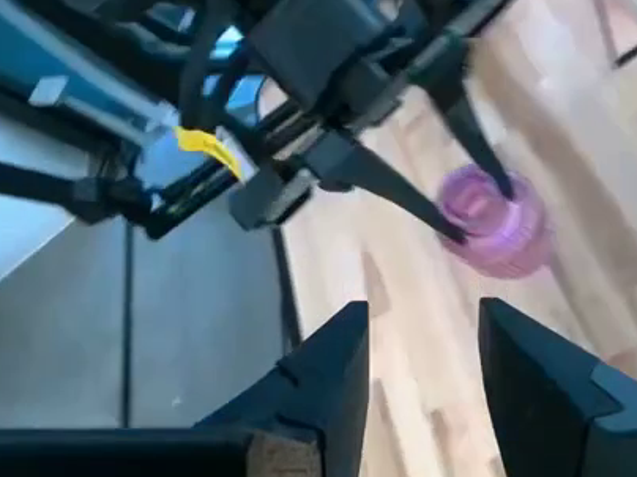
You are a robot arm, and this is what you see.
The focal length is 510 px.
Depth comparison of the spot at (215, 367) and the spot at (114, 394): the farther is the spot at (114, 394).
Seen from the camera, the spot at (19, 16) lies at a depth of 1.63 meters.
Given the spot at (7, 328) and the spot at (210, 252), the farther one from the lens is the spot at (7, 328).
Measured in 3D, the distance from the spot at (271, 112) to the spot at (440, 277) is 0.45 meters.
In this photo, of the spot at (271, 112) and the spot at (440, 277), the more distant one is the spot at (271, 112).
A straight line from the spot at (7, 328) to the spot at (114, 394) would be 1.40 meters long.
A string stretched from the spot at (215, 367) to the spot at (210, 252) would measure 0.53 meters.
